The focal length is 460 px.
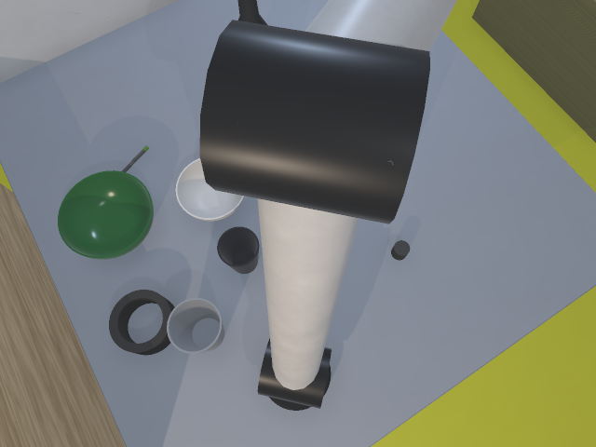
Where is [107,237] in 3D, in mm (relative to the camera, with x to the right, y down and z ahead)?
(-362, 27, 871)

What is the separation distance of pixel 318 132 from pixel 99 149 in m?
0.863

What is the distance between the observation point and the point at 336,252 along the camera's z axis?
12.00 inches

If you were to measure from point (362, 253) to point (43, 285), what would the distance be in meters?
0.832

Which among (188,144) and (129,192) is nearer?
(129,192)

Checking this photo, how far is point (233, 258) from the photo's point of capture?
0.853 metres

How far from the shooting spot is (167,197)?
90.3 centimetres

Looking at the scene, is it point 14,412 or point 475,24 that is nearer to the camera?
point 14,412

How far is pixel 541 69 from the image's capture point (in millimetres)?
1659

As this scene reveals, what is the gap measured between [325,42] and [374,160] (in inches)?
2.39

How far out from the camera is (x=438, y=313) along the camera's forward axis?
0.816 m

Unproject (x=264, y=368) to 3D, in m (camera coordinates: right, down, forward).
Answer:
(-0.049, 0.208, 0.658)

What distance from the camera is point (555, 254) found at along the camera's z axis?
851 millimetres

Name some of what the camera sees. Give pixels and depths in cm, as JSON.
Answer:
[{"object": "cup", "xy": [196, 326], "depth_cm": 81.0}, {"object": "bowl", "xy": [105, 215], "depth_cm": 88.7}, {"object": "cap", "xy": [399, 250], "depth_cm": 82.7}]

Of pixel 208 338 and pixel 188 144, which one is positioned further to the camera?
pixel 188 144

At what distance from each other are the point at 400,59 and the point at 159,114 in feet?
2.804

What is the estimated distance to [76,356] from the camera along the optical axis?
3.662ft

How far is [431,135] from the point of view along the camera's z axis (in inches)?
37.18
